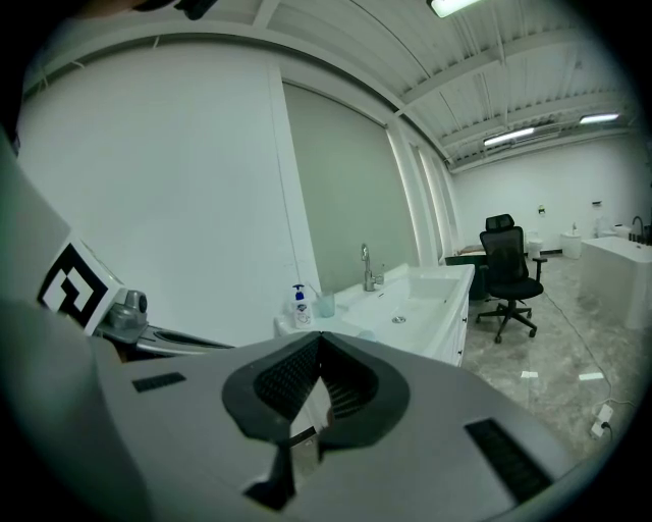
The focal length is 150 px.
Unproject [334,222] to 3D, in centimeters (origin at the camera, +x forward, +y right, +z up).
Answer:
(101.0, 6.0, 24.1)

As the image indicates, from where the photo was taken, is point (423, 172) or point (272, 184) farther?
point (423, 172)

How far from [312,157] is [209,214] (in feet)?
2.59

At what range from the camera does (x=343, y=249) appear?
1.04m

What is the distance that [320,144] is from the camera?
39.09 inches

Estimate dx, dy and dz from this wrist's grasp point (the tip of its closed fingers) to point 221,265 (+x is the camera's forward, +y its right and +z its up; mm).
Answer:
(374, -357, 29)

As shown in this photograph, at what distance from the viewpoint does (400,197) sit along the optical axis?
5.209ft

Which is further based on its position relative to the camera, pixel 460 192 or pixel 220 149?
pixel 460 192

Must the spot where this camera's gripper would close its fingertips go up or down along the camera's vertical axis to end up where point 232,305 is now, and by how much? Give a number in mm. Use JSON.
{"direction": "down", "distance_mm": 113}

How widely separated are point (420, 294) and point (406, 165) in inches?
65.14

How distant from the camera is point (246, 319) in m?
0.51

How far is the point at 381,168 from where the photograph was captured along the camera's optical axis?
4.688ft

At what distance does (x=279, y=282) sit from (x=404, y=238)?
1.43 metres

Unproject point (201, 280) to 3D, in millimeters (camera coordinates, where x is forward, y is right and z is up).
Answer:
(438, -422, -75)

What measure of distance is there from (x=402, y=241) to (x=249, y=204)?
57.56 inches

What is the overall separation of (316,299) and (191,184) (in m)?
0.66

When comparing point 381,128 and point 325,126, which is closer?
point 325,126

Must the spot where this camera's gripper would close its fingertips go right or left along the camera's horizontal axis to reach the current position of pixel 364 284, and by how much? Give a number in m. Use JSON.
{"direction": "right", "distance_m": 0.216}

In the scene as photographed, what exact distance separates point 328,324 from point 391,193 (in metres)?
1.49

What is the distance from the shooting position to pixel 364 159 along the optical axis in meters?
1.27

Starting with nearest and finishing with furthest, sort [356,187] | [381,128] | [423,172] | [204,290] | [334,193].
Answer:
1. [204,290]
2. [334,193]
3. [356,187]
4. [381,128]
5. [423,172]

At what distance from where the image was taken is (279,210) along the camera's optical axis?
61.8 centimetres

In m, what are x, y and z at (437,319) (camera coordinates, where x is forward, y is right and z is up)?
(0.397, 0.345, -0.188)

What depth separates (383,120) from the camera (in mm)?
1566

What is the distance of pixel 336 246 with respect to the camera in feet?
3.31

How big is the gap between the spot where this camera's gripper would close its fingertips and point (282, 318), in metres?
0.52

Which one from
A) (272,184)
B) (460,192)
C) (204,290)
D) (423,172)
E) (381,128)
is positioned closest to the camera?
(204,290)
